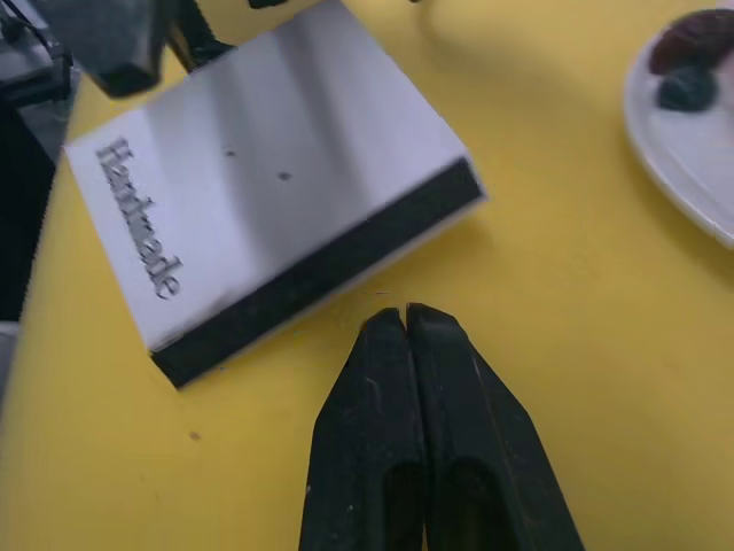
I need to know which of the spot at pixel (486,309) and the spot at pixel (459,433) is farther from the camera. the spot at pixel (486,309)
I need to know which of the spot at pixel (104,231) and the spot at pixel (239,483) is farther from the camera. the spot at pixel (104,231)
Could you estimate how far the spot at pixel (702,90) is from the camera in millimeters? 114 millimeters
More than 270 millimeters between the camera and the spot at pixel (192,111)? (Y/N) N
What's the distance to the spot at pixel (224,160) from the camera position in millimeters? 114 millimeters
